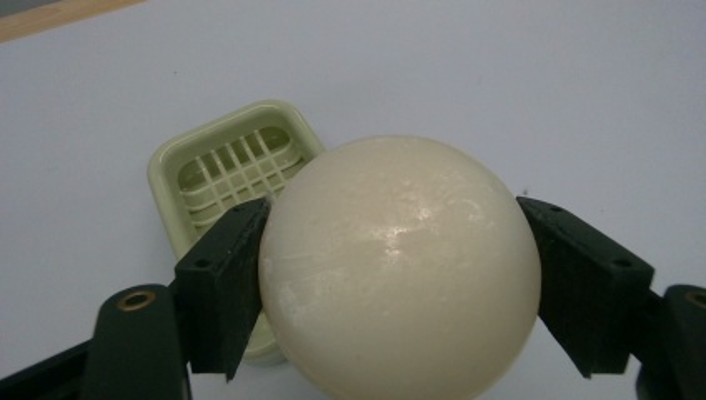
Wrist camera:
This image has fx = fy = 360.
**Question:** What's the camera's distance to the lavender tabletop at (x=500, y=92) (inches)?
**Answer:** Around 9.6 inches

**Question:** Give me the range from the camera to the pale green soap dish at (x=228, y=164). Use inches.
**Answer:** Around 7.9 inches

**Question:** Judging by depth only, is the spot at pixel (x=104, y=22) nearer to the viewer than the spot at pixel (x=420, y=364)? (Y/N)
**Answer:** N

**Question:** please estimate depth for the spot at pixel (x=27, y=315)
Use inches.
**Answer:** Around 7.2 inches

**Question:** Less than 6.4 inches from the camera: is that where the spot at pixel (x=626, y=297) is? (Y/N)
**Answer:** Y

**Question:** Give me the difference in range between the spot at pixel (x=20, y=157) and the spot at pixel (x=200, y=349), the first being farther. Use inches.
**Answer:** Around 6.1 inches

